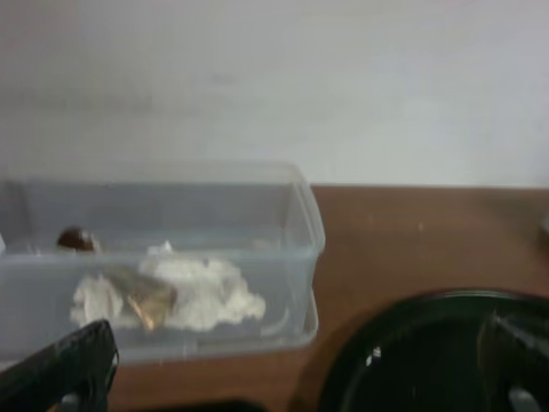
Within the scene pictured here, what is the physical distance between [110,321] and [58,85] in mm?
401

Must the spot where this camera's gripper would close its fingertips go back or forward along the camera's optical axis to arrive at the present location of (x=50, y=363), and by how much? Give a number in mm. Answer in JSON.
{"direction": "back", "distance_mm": 21}

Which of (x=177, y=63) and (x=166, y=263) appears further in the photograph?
(x=177, y=63)

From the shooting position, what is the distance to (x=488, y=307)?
36.1 cm

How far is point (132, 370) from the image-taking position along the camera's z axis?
11.86 inches

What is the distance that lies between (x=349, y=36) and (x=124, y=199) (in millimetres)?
387

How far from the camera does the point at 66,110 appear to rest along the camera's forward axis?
572mm

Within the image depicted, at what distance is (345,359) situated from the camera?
0.30 meters

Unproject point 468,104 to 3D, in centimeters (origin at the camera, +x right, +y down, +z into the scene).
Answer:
(32.0, -16.7, 59.0)

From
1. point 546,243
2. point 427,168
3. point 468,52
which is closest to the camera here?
point 546,243

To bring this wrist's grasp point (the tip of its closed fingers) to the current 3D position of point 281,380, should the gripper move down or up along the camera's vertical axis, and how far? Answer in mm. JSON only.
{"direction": "down", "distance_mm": 105}

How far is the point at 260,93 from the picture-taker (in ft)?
1.88

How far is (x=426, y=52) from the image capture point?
55.2 cm

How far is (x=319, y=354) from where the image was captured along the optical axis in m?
0.32

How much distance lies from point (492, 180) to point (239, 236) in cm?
48.6

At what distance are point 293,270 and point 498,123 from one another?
1.717ft

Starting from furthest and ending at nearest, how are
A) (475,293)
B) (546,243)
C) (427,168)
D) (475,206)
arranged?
(427,168) > (475,206) > (546,243) > (475,293)

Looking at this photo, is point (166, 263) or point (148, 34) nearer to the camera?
point (166, 263)

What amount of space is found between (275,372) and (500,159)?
567mm

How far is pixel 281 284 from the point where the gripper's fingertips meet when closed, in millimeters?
205

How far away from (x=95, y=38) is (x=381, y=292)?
50.7 centimetres

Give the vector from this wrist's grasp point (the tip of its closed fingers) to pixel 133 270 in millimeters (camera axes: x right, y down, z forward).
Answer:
(-106, 12, 178)

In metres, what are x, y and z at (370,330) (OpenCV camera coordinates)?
(0.086, 0.111, 0.327)

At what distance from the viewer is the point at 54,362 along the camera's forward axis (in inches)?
2.96

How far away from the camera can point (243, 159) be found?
0.62 metres

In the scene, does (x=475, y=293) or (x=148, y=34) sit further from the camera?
(x=148, y=34)

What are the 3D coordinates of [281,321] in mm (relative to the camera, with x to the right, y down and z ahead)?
(7, 102, 330)
